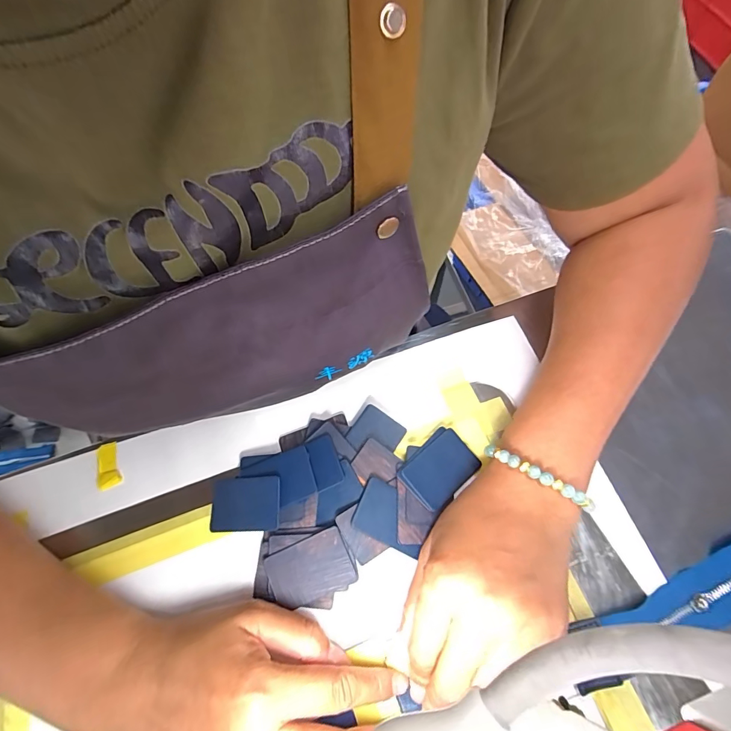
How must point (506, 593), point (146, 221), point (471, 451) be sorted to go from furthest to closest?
point (471, 451) > point (506, 593) > point (146, 221)

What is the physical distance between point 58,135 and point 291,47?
88 mm

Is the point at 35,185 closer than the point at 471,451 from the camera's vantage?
Yes

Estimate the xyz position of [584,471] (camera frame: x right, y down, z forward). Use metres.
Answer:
(0.128, 0.062, 0.233)

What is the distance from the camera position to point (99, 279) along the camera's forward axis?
17.6 centimetres

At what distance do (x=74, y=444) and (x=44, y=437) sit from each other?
0.140 feet

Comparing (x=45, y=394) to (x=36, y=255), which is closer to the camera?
(x=36, y=255)

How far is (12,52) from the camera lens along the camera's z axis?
11.5 cm

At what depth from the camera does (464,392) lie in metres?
0.308

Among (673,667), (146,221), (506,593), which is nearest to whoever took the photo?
(673,667)

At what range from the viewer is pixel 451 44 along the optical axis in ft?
0.551

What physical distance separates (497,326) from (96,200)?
0.281m

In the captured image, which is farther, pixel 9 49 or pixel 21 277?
pixel 21 277

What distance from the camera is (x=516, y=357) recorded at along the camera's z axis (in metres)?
0.318

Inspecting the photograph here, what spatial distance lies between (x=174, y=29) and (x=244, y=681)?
27.0 centimetres

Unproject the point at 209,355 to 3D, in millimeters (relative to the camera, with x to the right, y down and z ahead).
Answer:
(-78, -5, 201)

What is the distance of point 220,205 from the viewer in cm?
16.4

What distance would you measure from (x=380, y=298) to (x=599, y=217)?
0.161m

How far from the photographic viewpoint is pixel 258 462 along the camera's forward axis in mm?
285

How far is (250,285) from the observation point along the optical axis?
0.185m

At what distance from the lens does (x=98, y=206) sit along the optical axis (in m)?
0.160

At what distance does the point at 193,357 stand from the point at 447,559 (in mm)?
163

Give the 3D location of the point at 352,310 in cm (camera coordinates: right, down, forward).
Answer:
(-0.7, -3.0, 21.5)
